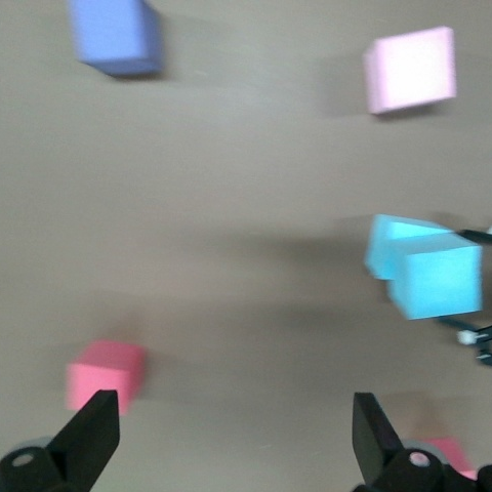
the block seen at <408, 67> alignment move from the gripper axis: right 14.1 centimeters, then up 21.0 centimeters
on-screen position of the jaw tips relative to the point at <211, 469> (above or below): above
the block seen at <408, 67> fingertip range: 32.9 centimeters
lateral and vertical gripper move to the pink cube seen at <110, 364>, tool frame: left 16.0 centimeters, then down 8.9 centimeters
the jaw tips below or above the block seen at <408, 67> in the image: below
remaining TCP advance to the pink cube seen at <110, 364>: 26.9 centimeters
